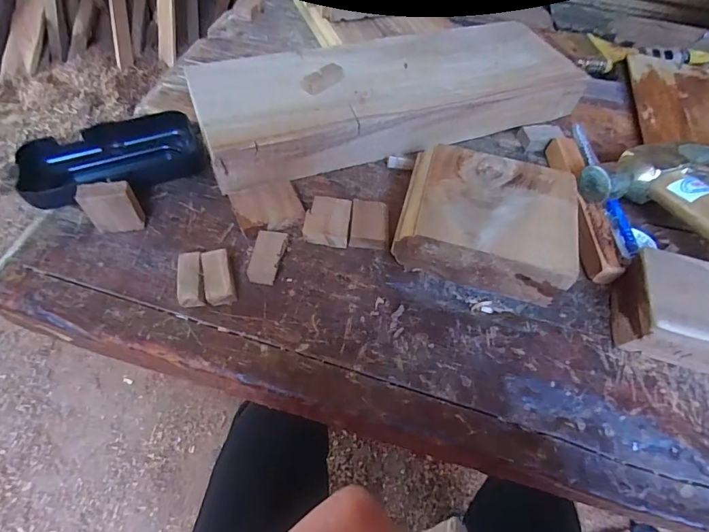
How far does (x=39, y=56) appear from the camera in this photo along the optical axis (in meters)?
1.922

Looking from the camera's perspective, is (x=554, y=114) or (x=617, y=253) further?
(x=554, y=114)

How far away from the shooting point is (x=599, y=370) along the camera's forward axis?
0.246m

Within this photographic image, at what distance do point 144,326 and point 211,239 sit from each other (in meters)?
0.067

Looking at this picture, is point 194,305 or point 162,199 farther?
point 162,199

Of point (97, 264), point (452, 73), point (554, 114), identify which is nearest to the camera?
point (97, 264)

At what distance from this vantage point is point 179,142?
310 millimetres

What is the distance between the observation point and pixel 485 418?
22.6 cm

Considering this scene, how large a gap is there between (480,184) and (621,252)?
4.11 inches

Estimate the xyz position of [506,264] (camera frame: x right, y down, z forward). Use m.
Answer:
(0.088, -0.001, 0.245)

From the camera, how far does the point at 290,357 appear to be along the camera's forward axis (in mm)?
235

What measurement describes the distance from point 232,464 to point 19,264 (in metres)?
0.410

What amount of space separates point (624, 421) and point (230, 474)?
1.606ft

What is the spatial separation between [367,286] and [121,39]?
93.05 inches

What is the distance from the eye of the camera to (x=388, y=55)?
0.353 meters

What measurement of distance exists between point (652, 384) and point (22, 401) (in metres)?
1.312

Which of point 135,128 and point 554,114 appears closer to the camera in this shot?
point 135,128

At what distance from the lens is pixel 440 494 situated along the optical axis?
100.2cm

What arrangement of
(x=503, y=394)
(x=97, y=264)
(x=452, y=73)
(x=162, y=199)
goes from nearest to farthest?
(x=503, y=394) < (x=97, y=264) < (x=162, y=199) < (x=452, y=73)

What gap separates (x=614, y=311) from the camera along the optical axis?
0.876 feet

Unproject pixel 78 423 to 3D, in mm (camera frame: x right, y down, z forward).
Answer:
(-680, 388, 1041)

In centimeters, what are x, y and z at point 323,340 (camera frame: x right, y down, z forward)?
(-1.8, 4.3, 24.1)

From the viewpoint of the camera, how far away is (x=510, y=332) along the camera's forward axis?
256mm
